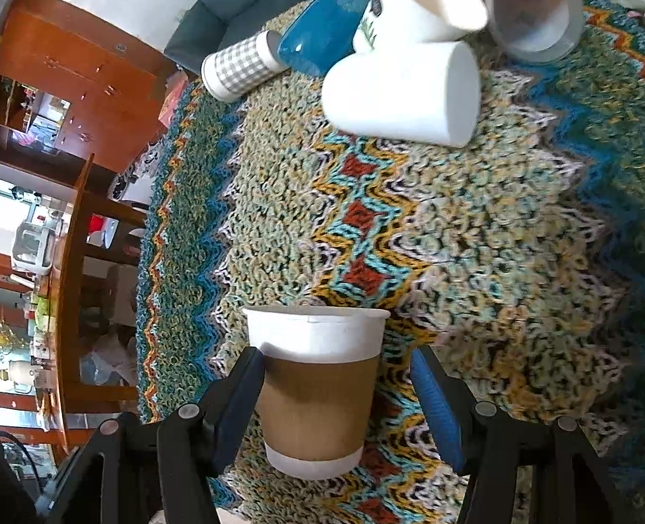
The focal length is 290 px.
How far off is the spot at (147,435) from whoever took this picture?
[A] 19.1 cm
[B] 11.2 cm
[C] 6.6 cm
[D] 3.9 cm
C
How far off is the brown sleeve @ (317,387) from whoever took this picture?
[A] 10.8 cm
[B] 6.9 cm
A
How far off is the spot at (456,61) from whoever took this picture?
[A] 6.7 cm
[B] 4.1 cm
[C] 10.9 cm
C
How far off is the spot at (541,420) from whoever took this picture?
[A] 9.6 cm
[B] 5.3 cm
A
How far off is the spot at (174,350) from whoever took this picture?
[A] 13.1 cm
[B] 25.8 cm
B
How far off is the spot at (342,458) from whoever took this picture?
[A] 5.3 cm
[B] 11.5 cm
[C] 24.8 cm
B
